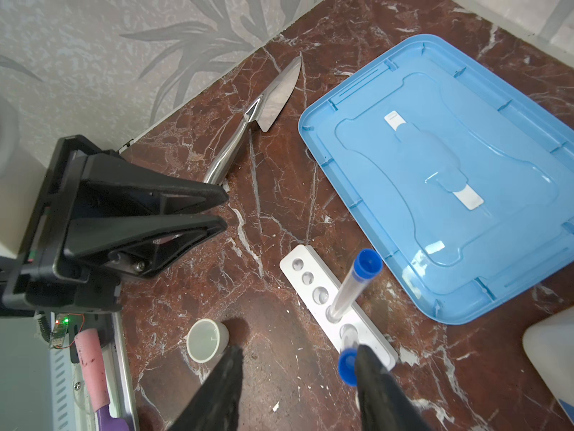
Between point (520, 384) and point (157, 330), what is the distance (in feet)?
1.415

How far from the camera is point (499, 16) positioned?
36.3 cm

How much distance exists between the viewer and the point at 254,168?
0.401 m

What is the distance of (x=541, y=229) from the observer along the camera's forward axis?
0.811ft

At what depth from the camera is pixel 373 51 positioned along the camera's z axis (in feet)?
1.324

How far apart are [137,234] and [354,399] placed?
26.3 centimetres

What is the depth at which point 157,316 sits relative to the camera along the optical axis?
0.367 m

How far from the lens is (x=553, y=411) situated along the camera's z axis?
20.7 cm

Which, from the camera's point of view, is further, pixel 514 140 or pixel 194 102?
pixel 194 102

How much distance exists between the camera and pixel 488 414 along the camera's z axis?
22.0cm

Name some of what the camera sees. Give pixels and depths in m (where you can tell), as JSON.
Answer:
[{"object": "white six-hole rack", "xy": [305, 276], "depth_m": 0.272}, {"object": "blue cap", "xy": [347, 367]}]

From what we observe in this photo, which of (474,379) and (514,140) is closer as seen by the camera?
(474,379)

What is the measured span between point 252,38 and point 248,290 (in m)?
0.527

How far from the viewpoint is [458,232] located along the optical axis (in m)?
0.272

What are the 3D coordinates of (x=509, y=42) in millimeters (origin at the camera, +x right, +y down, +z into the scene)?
(316, -229, 334)

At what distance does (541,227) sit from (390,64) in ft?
0.941

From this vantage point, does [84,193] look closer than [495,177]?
Yes

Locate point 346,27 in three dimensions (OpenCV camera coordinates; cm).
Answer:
(10.9, -32.3, 44.3)
